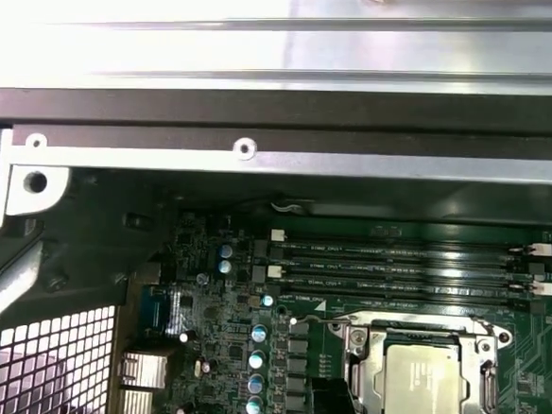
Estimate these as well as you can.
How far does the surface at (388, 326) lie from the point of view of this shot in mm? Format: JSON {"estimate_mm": 211}
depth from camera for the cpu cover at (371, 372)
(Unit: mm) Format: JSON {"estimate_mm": 201}
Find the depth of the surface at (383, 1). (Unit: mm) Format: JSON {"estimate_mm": 246}
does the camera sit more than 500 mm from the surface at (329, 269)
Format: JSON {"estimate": false}
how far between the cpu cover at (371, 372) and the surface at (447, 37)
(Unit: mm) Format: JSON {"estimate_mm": 211}
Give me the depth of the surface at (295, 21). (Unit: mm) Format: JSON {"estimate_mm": 246}
